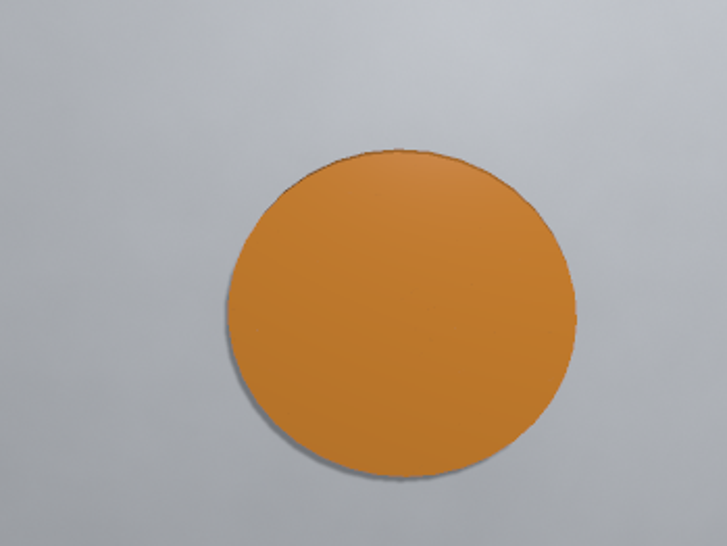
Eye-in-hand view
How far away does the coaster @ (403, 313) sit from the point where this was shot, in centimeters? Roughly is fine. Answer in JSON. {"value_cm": 27}
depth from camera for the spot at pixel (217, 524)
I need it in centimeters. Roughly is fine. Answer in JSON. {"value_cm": 30}
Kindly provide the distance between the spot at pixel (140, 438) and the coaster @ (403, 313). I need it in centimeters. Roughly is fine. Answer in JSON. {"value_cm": 9}
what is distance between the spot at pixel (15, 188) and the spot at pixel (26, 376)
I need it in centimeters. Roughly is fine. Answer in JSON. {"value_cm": 6}
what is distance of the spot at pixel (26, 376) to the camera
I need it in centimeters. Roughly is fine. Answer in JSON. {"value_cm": 29}
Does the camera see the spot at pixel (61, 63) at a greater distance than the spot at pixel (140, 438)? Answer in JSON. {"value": false}
